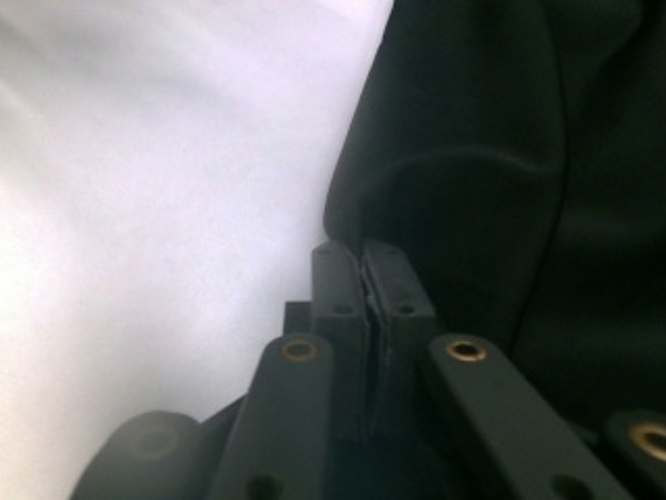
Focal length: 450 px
1. I'd like the distance from the camera to the spot at (x=292, y=401). Measure in cm.
By my estimate, the spot at (x=292, y=401) is 6.1 cm from the camera.
2. Distance from camera to the black fabric seen at (x=538, y=188): does it exceed 30 cm? True or false?
false
3. Compared with the spot at (x=202, y=242), is the spot at (x=63, y=455) closer to the camera? True or false?
true
